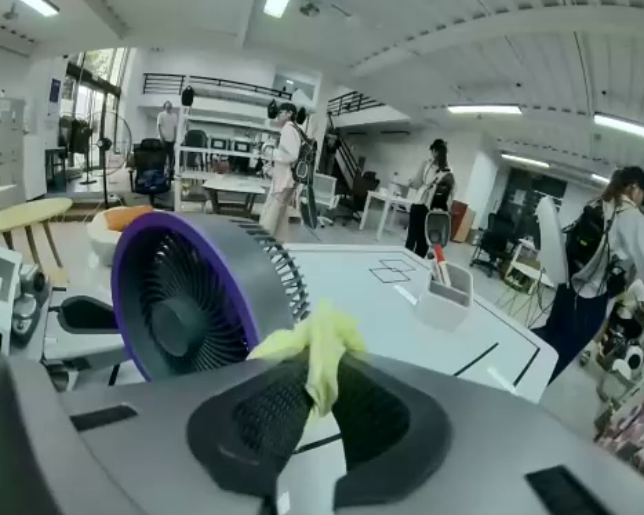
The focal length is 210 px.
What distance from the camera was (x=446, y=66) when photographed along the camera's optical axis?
78.63 inches

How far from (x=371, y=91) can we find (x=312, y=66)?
1.27 m

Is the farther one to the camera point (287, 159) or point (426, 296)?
point (287, 159)

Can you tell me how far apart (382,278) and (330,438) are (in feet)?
1.27

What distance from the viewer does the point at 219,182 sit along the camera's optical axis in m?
2.19

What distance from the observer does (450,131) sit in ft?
13.05

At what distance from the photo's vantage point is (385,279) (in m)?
0.50

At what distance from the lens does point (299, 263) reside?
0.51m

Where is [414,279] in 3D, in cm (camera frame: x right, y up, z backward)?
(24.4, -6.0, -52.5)

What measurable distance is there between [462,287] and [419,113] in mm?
5080

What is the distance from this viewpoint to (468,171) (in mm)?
3887

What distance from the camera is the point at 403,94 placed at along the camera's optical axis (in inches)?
129.61

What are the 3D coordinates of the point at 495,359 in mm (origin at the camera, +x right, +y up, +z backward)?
(309, -187, -289)

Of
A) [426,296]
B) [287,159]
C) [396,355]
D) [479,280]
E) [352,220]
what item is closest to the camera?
[396,355]

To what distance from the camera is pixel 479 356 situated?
29.5 centimetres

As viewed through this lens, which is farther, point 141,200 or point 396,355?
point 141,200

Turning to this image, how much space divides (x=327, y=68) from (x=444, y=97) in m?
2.19

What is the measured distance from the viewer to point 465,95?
256.2cm

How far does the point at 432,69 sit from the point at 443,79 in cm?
31.4

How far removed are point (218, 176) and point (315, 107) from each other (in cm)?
199.0

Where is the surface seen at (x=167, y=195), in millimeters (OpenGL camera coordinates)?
(-2334, 912, -2651)

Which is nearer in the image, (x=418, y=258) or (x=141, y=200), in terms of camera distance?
(x=418, y=258)

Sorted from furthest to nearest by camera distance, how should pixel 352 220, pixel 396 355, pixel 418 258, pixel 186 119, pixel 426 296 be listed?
pixel 352 220
pixel 186 119
pixel 418 258
pixel 426 296
pixel 396 355
